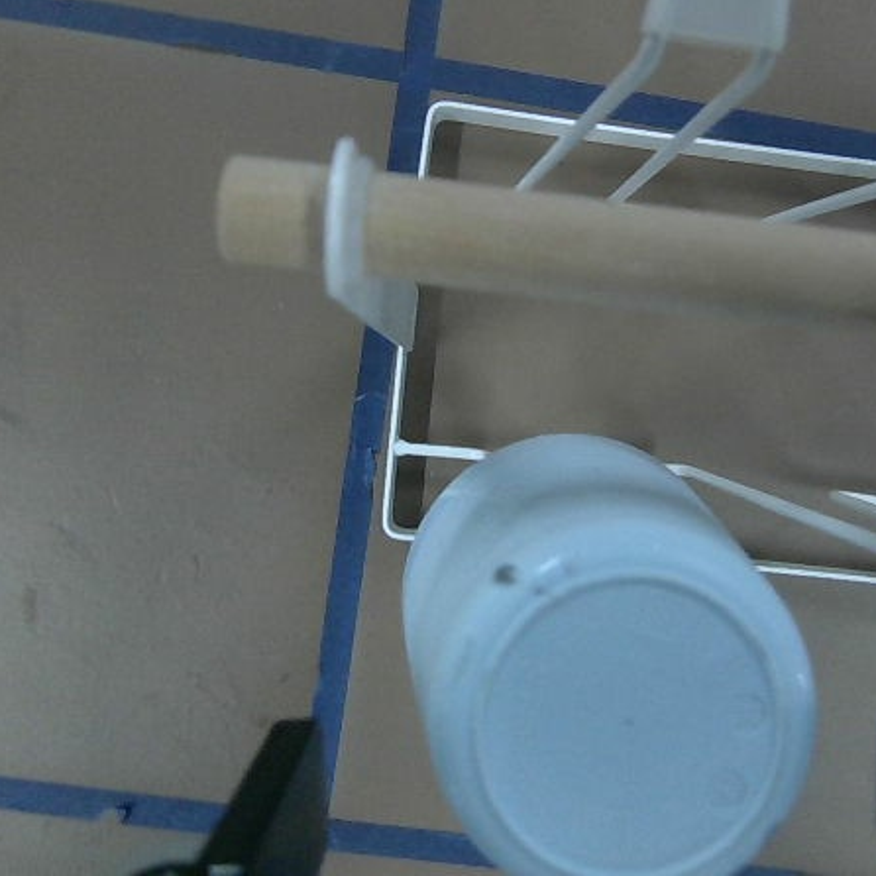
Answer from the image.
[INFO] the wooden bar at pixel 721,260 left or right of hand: right
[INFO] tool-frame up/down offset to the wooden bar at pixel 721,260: 3.2 inches up
